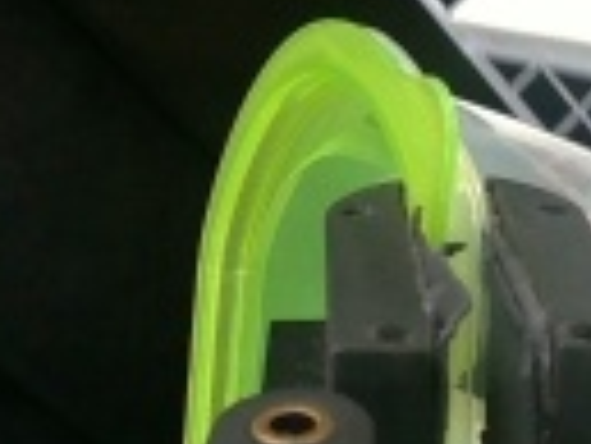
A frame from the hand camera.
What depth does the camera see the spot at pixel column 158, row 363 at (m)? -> 1.307m
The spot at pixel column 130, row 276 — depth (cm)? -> 127.6cm
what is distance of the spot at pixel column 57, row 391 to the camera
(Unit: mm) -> 1276mm
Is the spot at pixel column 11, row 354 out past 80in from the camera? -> no
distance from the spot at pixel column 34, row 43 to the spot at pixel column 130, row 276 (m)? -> 0.309m
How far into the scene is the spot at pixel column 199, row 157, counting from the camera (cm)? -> 127.8cm
